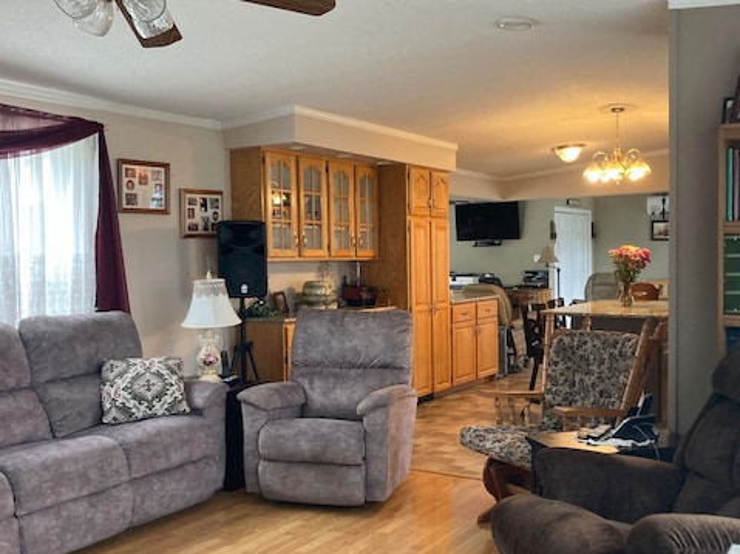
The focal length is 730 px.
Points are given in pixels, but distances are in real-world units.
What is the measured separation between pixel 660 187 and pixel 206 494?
6.21 metres

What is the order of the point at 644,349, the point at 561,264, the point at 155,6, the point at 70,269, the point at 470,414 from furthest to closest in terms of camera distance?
1. the point at 561,264
2. the point at 470,414
3. the point at 70,269
4. the point at 644,349
5. the point at 155,6

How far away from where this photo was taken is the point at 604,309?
555 cm

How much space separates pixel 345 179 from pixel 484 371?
250 cm

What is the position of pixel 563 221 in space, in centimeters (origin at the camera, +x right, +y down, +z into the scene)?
(310, -89, 1163)

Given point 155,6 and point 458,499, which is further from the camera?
point 458,499

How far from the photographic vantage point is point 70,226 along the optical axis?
468 cm

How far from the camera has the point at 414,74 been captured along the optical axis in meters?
4.27

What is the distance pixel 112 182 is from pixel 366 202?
2362mm

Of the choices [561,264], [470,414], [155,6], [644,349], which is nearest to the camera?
[155,6]

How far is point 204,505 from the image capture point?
13.4 feet

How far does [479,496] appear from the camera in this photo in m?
4.06

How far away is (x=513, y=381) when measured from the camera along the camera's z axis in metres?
7.65

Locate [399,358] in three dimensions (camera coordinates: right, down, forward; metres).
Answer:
(0.17, 0.48, 4.24)

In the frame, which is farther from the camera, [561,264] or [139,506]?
[561,264]

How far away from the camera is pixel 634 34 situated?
11.7 feet

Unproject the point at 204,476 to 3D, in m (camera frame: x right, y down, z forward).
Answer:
(-0.88, 1.07, 3.95)

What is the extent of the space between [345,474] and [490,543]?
32.9 inches

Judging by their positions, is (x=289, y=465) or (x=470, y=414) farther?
(x=470, y=414)

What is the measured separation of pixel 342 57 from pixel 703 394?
2454mm

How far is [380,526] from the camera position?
366 cm

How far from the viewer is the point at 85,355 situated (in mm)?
4025

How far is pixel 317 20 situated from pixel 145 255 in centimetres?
242
